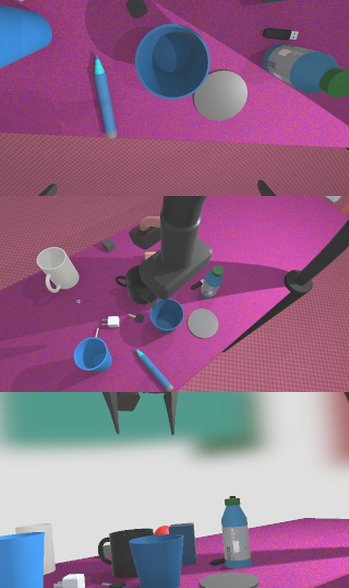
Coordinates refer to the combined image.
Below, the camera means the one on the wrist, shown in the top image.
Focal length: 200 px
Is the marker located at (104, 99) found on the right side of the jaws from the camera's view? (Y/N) N
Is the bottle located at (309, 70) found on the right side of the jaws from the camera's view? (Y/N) Y
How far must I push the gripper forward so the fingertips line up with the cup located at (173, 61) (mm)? 243
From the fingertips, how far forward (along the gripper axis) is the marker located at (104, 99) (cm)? 22.6
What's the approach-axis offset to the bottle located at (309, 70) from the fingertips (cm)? 15.1
